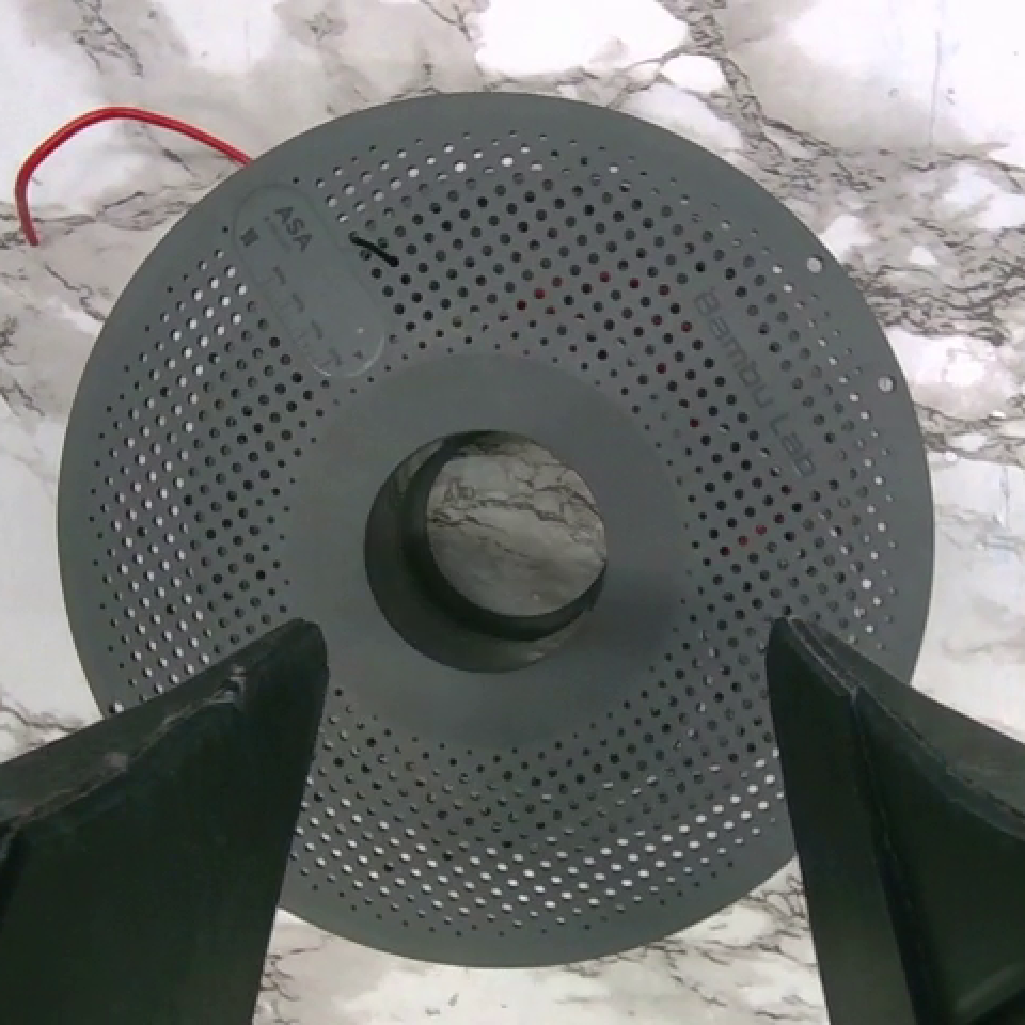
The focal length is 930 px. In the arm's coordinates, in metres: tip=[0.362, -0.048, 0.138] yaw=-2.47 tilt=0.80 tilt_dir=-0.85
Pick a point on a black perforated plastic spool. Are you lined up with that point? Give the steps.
Black perforated plastic spool: at (609, 310)
Going straight down, the gripper lands at: (585, 559)
Gap right in the picture ≈ 0.009 m
Gap up in the picture ≈ 0.061 m
Picture right, in the arm's axes = (cos(yaw), sin(yaw)) = (cos(-2.47), sin(-2.47)) = (-0.783, -0.622)
Picture up, in the arm's axes = (-sin(yaw), cos(yaw)) = (0.622, -0.783)
Move = gap right * picture right + gap up * picture up = 0.009 * (-0.783, -0.622) + 0.061 * (0.622, -0.783) = (0.031, -0.053) m
Target = tip + move = (0.362, -0.048) + (0.031, -0.053) = (0.393, -0.101) m
Distance to move = sqrt(0.031^2 + (-0.053)^2) = 0.061 m
Lined up (within 0.02 m)? 0.061 >= 0.02, so no
